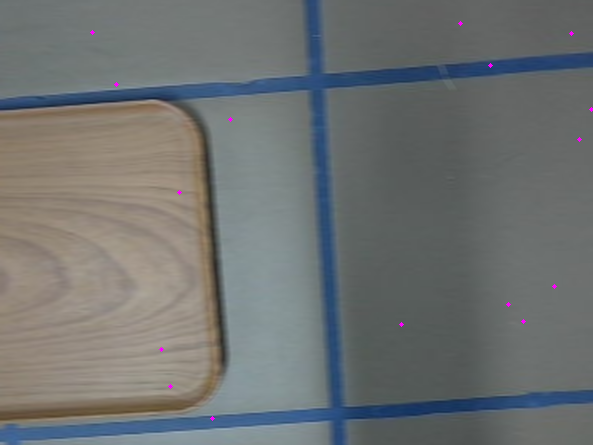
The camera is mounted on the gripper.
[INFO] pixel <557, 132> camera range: 48.6 centimetres.
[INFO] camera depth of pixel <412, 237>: 49.6 centimetres.
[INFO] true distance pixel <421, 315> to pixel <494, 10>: 21.4 centimetres.
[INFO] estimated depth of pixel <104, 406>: 51.0 centimetres.
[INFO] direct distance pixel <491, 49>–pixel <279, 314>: 23.2 centimetres.
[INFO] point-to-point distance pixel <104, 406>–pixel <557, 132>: 37.3 centimetres.
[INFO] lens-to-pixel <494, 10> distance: 47.4 centimetres.
